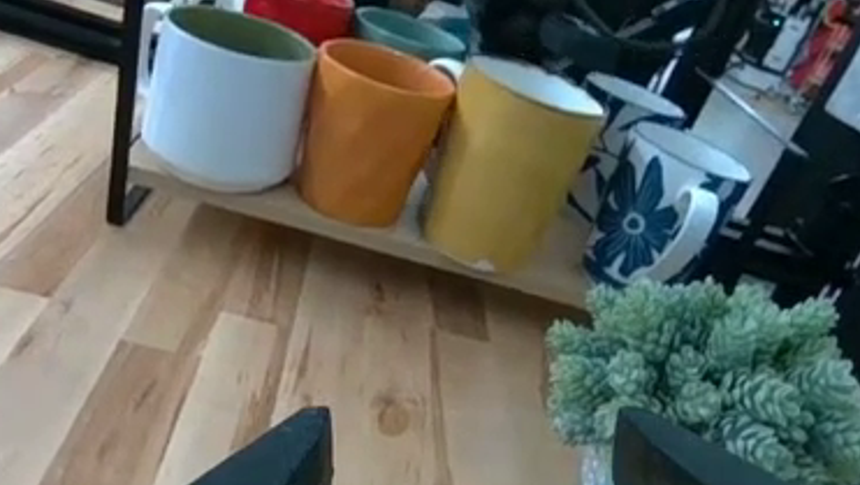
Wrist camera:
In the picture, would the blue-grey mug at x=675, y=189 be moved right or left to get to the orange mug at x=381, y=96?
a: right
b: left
b
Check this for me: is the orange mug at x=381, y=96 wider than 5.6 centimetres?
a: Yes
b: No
a
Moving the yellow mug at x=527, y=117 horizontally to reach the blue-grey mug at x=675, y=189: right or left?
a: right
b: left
a
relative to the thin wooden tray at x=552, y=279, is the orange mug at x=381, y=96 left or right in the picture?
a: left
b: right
a
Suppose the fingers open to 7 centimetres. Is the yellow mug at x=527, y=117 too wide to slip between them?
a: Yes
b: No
a
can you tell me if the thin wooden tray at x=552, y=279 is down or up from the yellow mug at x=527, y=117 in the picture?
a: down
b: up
a
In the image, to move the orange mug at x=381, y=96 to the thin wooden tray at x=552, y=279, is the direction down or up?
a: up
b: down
b
